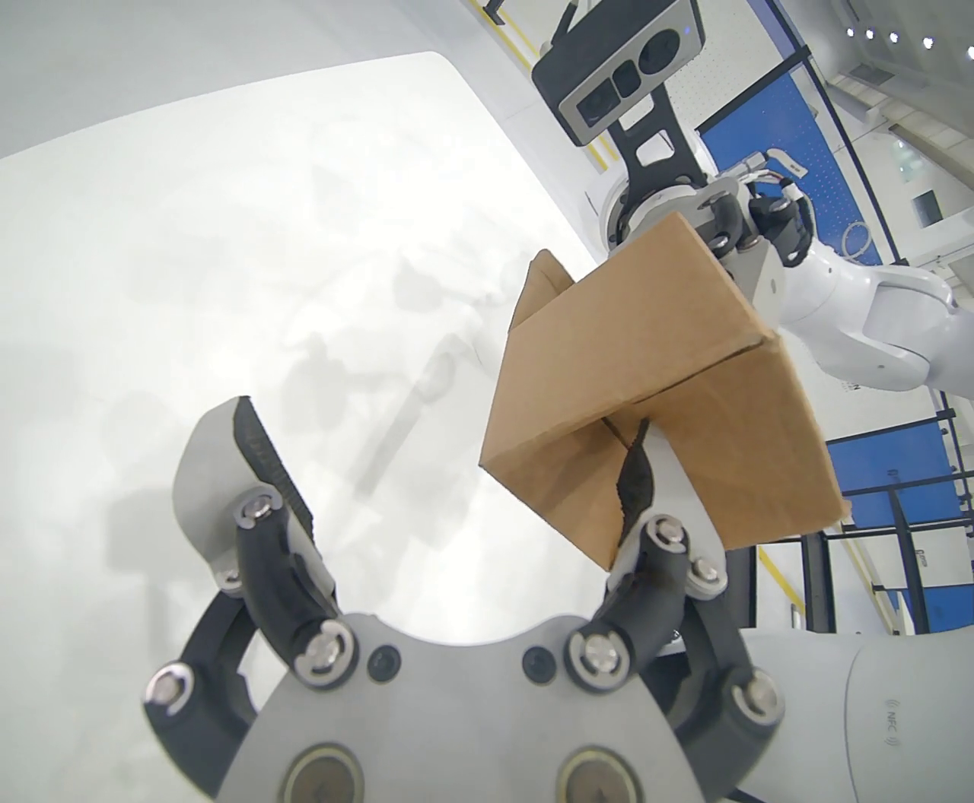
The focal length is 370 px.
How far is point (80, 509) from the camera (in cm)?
15.7
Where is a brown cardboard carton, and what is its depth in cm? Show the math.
Position in the image: (657, 335)
Edges: (482, 446), (789, 359)
Apparent size = sqrt((789 - 482)**2 + (446 - 359)**2) = 319 px
Physical size ~ 8.3 cm
Distance from the camera = focal length * physical size / apparent size = 370 * 8.3 / 319 = 9.6 cm
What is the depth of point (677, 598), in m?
0.07
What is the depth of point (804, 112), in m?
1.90
